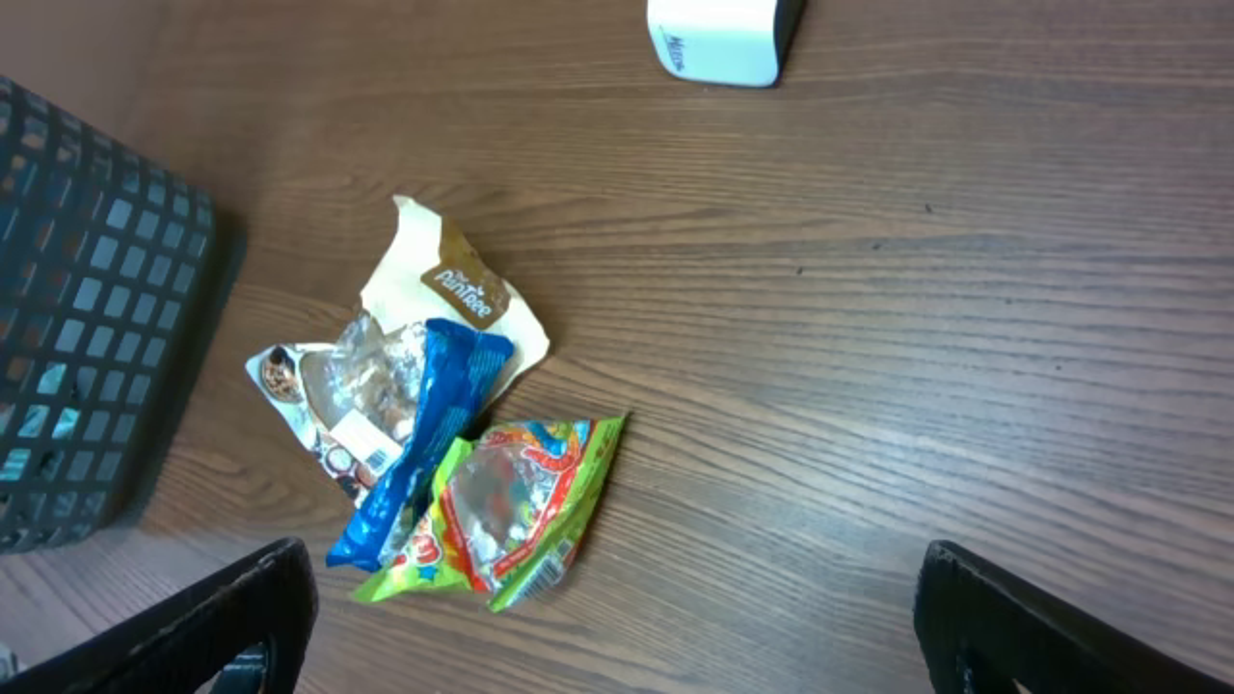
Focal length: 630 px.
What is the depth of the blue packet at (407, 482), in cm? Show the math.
Real span: about 18.6 cm
Opposite edges: (370, 570), (471, 331)
Span in the image = sqrt((471 - 370)^2 + (570 - 331)^2) = 259 px
Depth = focal length * real span / span in the image = 630 * 18.6 / 259 = 45.2 cm
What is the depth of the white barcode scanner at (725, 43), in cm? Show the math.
Real span: about 9.0 cm
Opposite edges: (654, 43), (789, 43)
Span in the image = 789 - 654 = 135 px
Depth = focal length * real span / span in the image = 630 * 9.0 / 135 = 42.0 cm
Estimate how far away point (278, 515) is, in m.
0.53
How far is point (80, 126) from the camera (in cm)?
49.8
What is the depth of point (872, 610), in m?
0.33
